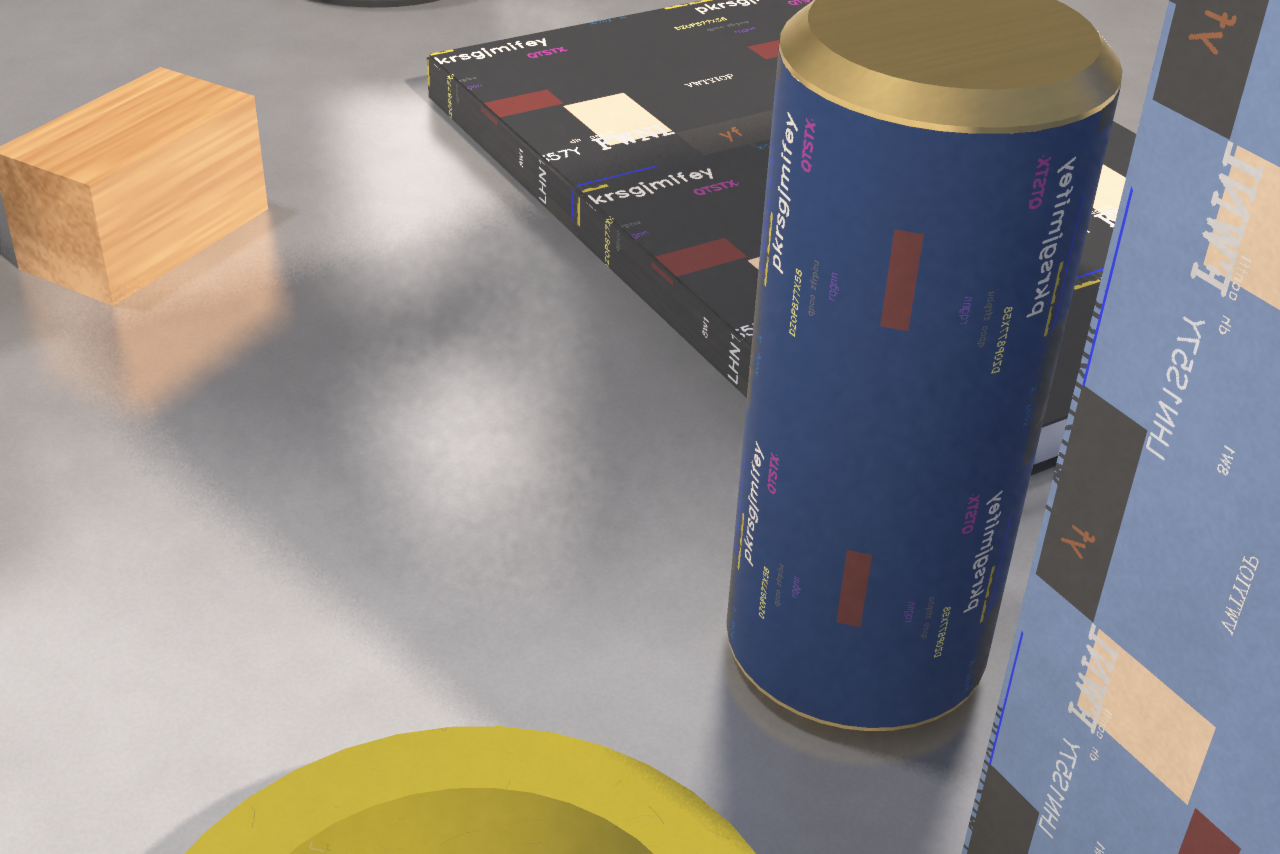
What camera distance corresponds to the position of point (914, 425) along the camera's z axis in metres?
0.258

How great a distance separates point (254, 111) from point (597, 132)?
3.95 inches

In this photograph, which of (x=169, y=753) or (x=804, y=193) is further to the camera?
(x=169, y=753)

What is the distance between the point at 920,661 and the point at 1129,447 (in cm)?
11.9

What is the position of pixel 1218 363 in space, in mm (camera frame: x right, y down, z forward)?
(60, -7, 165)

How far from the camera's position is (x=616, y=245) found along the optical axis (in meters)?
0.434

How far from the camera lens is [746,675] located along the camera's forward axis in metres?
0.312

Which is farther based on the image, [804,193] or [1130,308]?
[804,193]

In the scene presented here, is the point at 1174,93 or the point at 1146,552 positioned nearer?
the point at 1174,93

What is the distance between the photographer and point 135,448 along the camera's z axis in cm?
37.0

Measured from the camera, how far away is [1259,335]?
15.9 centimetres

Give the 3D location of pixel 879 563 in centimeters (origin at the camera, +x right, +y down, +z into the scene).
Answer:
(4.2, 2.4, 27.6)

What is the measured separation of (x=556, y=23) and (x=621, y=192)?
0.516 feet

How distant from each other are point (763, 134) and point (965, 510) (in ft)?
0.759

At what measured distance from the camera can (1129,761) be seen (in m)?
0.196

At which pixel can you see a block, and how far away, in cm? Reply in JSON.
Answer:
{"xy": [132, 183], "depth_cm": 40.9}

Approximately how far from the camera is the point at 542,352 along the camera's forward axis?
407mm

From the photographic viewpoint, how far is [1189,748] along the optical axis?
0.611ft
